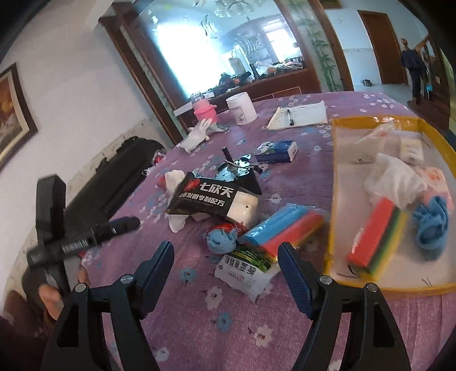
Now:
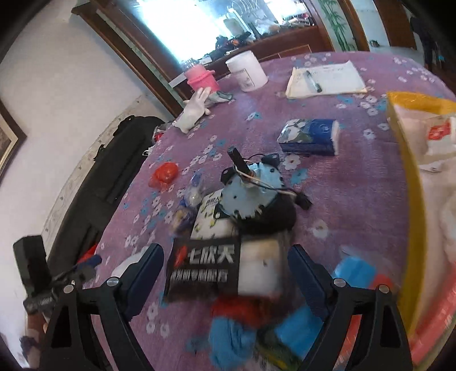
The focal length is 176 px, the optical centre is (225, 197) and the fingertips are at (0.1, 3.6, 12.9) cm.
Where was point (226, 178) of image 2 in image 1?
[219, 168]
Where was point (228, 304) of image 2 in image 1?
[219, 225]
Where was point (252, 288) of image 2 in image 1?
[236, 217]
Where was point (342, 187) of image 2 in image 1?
[292, 177]
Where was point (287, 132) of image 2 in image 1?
[261, 148]
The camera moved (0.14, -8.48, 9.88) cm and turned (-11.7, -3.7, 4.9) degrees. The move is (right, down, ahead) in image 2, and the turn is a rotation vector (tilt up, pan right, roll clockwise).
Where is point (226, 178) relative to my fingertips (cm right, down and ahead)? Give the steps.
Same point in image 1: (219, 168)
Lens distortion: small
Without the rotation = (219, 168) rotated by (11.7, 3.7, -4.9) degrees = (226, 129)
Shift in y = 129 − 178 = -49 px
Pixels from centre = 129 − 197 = -68 px
Depth = (focal length × move down − pixels from centre × move ahead) ÷ shift = (176 × (-8.48) − (-68) × 9.88) ÷ (-49) = (-1492.48 − (-671.84)) ÷ (-49) = -820.64 ÷ (-49) = 16.7 cm
Right of the camera = (x − centre x) × depth ÷ focal length = (226 − 225) × 16.7 ÷ 176 = 0.1 cm
Down from the camera = (y − centre y) × depth ÷ focal length = (178 − 197) × 16.7 ÷ 176 = -1.8 cm
From the fingertips = (right, down, depth) − fingertips = (0.1, -1.8, 16.7) − (0.1, 3.6, 12.9) = (0.0, -5.4, 3.8) cm
Is that point where the fingertips would close? no
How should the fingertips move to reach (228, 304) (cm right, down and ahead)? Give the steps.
Same point in image 1: (219, 225)
Lens distortion: too large to triangulate
Estimated depth ≈ 11.0 cm
Right of the camera ≈ 0.3 cm
Down from the camera ≈ 7.8 cm
From the fingertips = (right, down, depth) − fingertips = (0.3, 7.8, 11.0) − (0.1, 3.6, 12.9) = (0.2, 4.2, -1.9) cm
Is that point where the fingertips would close? no
